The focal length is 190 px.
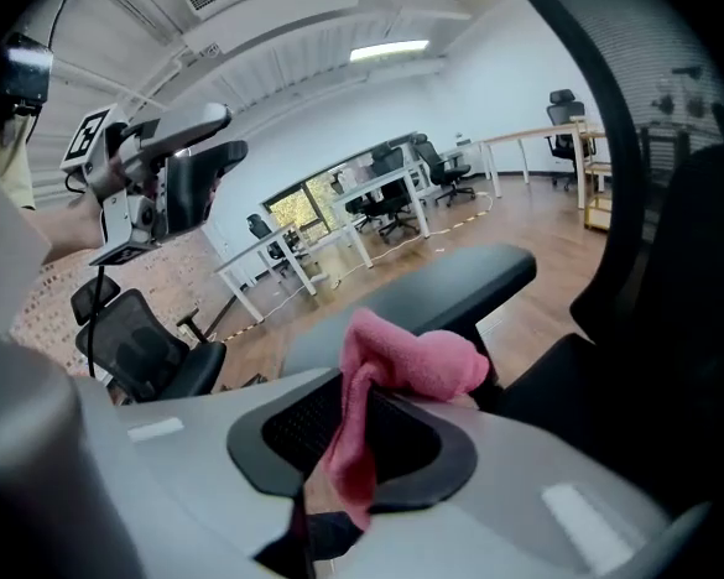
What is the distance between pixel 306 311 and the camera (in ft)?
5.57

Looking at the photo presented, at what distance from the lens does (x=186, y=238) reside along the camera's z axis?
249.8 centimetres

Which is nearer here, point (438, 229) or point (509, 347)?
point (509, 347)

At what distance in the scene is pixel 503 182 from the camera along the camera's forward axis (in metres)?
2.36

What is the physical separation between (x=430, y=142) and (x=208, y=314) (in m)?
4.55

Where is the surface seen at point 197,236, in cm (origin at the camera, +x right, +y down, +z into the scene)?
(-317.6, -99.0, 279.3)

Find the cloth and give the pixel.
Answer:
(411,355)

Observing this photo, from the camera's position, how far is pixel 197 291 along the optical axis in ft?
8.10

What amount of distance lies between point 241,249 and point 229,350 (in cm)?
255.6

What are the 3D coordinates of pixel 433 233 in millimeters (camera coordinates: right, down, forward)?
(781, -605, 1903)

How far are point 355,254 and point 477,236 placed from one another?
4.732ft

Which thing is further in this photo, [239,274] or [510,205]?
[239,274]

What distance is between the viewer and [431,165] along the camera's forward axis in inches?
90.85

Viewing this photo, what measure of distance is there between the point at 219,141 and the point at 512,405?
3.84 m

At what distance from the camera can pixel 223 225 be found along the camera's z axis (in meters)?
3.12

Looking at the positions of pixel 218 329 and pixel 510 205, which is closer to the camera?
pixel 510 205

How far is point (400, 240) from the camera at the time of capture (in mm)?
2117

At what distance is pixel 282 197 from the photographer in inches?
132.67
